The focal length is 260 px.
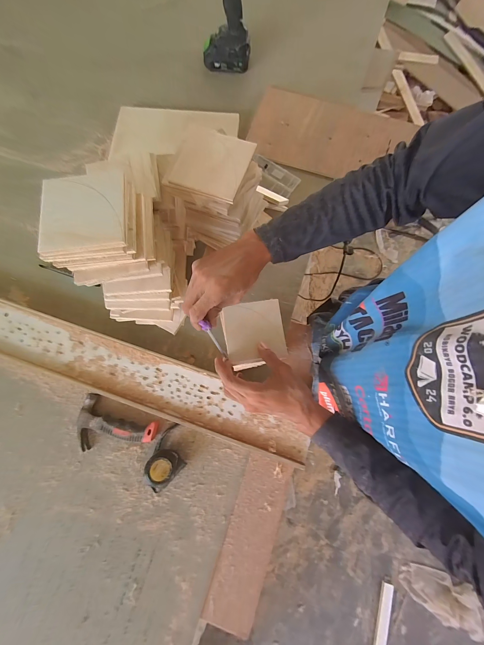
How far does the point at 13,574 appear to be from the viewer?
459 mm

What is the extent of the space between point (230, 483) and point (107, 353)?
0.361 meters

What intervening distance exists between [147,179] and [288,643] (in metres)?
1.696

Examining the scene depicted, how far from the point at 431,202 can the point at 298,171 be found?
414 mm

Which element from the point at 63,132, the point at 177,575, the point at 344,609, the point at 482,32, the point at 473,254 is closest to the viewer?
the point at 473,254

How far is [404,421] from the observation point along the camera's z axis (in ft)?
0.902

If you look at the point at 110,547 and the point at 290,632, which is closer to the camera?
the point at 110,547

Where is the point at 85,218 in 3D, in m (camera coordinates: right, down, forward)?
(-0.186, -0.124, 0.305)

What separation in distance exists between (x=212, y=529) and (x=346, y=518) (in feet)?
3.306

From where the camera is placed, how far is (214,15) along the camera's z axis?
814 mm

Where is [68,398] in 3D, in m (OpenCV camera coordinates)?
(-0.362, 0.158, 0.534)

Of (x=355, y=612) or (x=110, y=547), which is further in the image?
(x=355, y=612)

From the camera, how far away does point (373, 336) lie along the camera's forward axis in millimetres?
367

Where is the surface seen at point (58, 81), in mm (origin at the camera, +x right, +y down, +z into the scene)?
(-515, -678, 720)

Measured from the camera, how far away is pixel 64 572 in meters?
0.461

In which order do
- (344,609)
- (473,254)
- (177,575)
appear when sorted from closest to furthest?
(473,254)
(177,575)
(344,609)

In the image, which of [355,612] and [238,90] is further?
[355,612]

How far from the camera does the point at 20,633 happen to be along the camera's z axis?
17.33 inches

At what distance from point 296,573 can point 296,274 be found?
131.3 centimetres

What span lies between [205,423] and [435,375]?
1.283ft

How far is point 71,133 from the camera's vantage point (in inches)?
26.65

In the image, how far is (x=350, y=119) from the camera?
0.650 m

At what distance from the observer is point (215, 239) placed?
48.7cm
